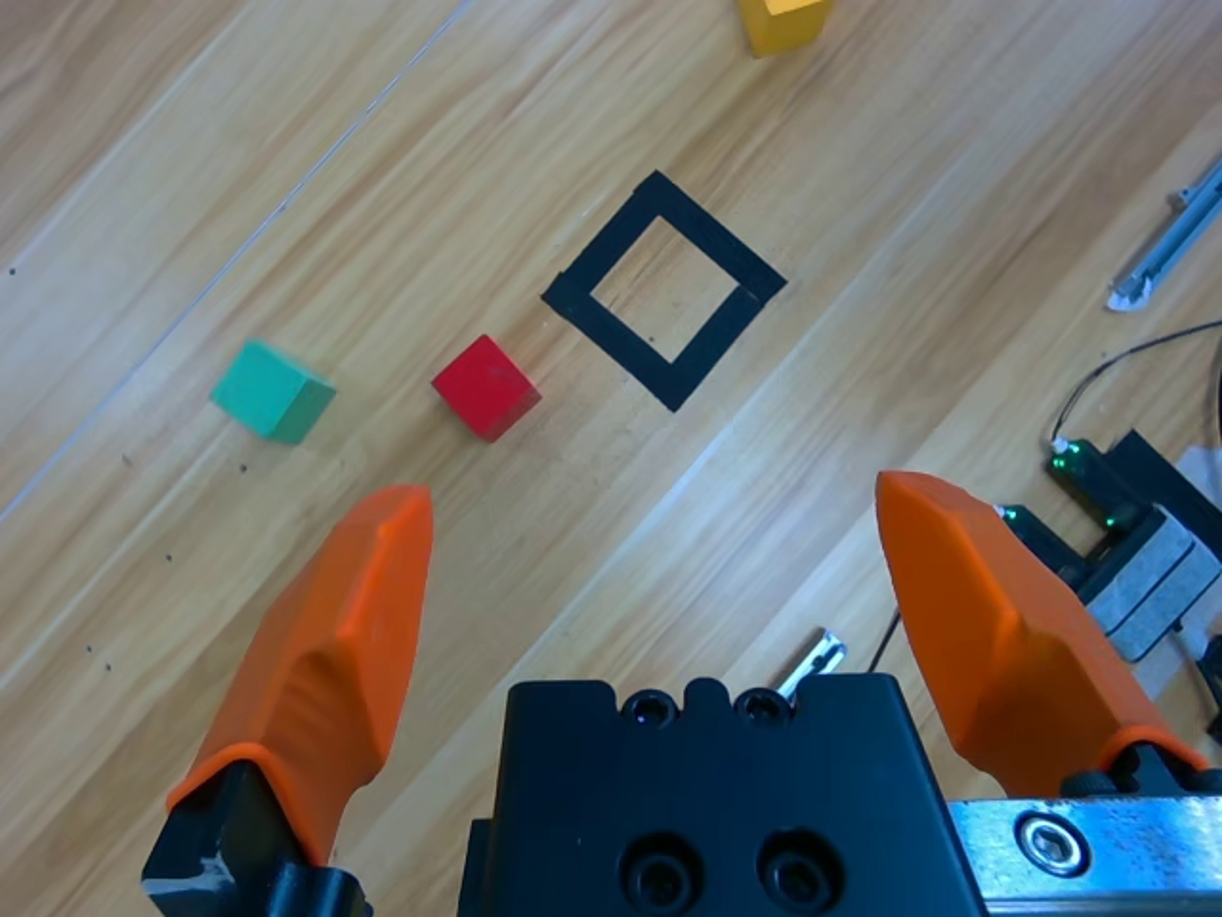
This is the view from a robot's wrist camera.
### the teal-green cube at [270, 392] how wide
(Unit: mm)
51

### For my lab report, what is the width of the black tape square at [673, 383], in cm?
10.2

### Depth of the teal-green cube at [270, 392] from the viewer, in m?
0.396

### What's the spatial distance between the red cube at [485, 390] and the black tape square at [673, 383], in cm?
10.9

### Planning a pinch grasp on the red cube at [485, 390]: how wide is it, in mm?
45

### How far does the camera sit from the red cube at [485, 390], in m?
0.394

